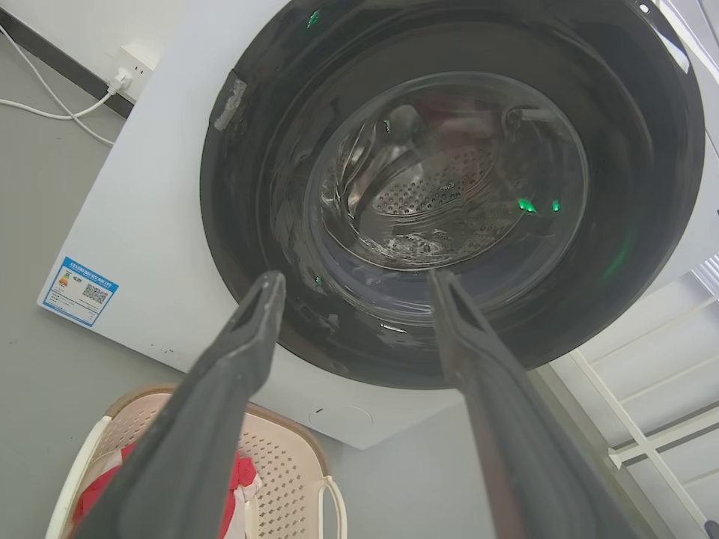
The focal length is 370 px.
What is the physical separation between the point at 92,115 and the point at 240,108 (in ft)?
2.666

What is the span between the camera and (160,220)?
42.5cm

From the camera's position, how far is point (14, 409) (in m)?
0.453

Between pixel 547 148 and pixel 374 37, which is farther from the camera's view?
pixel 547 148

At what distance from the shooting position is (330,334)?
1.625 feet

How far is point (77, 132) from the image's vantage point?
80.8 centimetres

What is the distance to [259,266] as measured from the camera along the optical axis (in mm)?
425

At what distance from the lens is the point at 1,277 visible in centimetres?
53.4

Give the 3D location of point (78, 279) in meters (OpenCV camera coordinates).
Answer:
(-0.374, 0.014, 0.484)

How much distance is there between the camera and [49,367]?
20.03 inches

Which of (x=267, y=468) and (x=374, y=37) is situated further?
(x=267, y=468)

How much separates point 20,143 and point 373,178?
0.740m

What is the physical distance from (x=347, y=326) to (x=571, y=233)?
0.295 meters

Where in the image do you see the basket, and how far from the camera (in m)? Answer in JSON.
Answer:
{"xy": [284, 461], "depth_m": 0.558}

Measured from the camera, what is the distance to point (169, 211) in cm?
41.7

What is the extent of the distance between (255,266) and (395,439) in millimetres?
645

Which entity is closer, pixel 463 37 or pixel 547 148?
pixel 463 37

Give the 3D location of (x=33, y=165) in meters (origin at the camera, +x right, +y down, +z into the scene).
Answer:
(-0.629, -0.201, 0.686)
